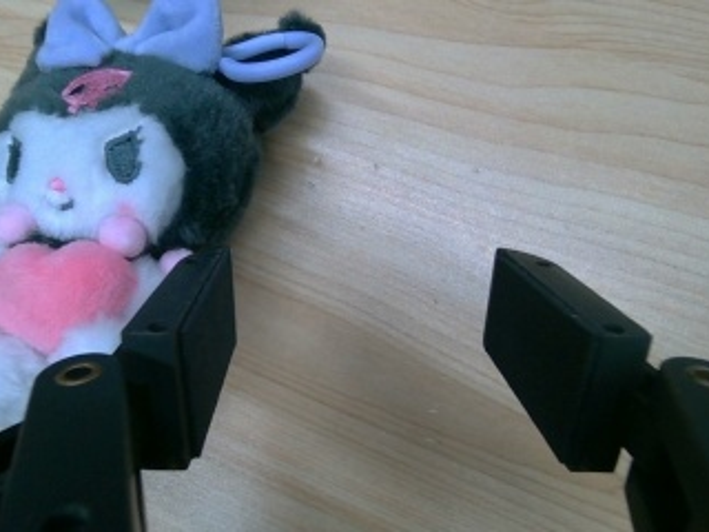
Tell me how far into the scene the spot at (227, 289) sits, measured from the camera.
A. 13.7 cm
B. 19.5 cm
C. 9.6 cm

C. 9.6 cm

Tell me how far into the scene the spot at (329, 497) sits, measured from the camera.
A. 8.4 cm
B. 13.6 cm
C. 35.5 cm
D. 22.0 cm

B. 13.6 cm

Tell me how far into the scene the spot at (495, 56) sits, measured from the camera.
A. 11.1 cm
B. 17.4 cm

B. 17.4 cm

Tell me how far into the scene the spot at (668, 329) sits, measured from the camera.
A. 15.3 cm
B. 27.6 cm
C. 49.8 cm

A. 15.3 cm

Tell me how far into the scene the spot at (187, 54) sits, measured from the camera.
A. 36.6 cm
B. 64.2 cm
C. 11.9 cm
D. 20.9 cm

C. 11.9 cm

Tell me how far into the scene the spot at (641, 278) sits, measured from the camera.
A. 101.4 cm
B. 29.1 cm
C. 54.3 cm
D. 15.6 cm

D. 15.6 cm

